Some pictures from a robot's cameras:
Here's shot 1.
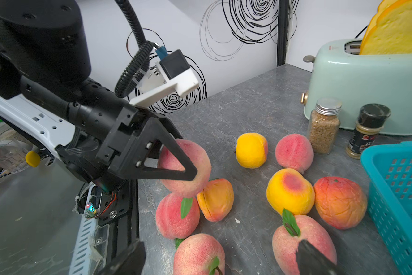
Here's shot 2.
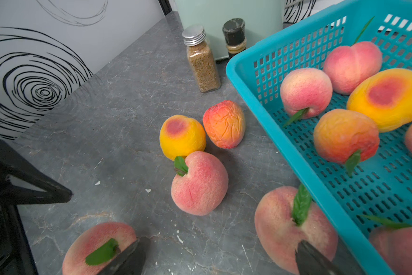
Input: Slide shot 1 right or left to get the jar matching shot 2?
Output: left
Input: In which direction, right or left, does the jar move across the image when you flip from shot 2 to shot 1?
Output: right
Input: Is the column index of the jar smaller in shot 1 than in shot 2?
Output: no
